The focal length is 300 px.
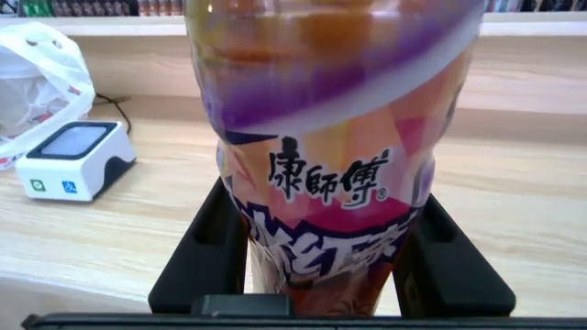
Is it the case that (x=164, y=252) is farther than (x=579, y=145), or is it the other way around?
(x=579, y=145)

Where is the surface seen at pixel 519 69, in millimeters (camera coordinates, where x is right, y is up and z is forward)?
(381, 162, 496)

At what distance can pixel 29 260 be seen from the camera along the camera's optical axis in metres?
0.30

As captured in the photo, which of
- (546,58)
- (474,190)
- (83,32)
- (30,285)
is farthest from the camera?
(83,32)

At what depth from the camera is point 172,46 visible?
2.067 feet

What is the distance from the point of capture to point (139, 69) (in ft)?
2.23

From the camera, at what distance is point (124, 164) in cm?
41.8

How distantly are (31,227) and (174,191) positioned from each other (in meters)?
0.16

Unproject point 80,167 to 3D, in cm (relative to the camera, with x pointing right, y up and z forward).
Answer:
(-24.1, -0.1, 34.0)

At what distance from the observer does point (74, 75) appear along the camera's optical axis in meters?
0.48

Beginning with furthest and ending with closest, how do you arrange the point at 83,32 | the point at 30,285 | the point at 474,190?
the point at 83,32, the point at 474,190, the point at 30,285

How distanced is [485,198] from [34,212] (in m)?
0.55

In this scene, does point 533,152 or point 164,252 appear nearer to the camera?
point 164,252

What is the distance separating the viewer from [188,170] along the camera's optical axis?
0.43 metres

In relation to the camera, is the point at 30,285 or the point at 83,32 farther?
the point at 83,32

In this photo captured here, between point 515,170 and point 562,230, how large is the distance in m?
0.11

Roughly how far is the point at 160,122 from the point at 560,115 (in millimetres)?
720

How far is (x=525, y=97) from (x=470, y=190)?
276 millimetres

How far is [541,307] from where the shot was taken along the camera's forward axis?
9.91 inches

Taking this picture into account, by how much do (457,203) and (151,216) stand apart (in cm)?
36.1

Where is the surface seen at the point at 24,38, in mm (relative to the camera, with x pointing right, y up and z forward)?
(-406, 195, 453)

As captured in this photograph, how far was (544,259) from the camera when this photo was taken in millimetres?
289

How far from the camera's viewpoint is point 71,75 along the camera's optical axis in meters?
0.48
